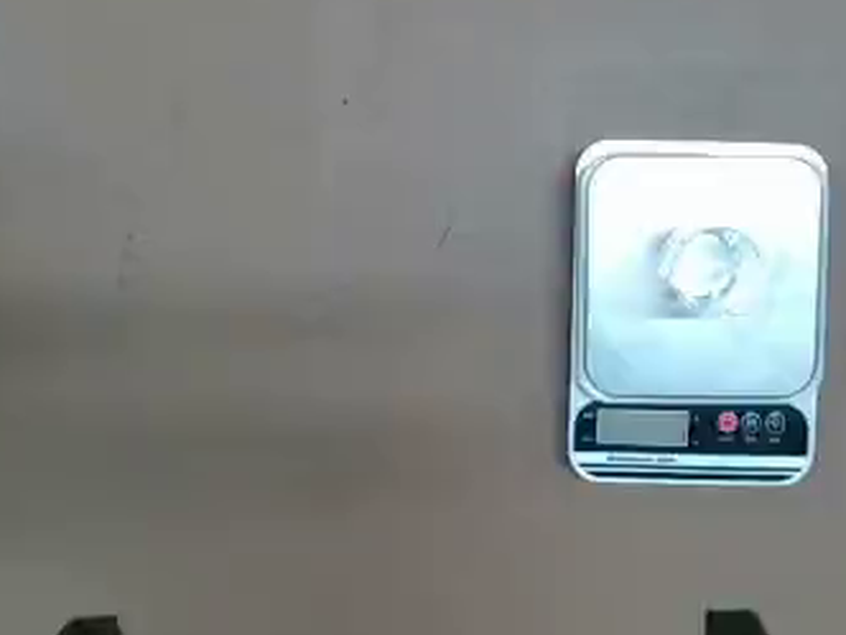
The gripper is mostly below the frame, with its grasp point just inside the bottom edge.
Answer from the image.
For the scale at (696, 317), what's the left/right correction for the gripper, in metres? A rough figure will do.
right 0.13 m
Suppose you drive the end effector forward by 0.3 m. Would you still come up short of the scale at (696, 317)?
yes
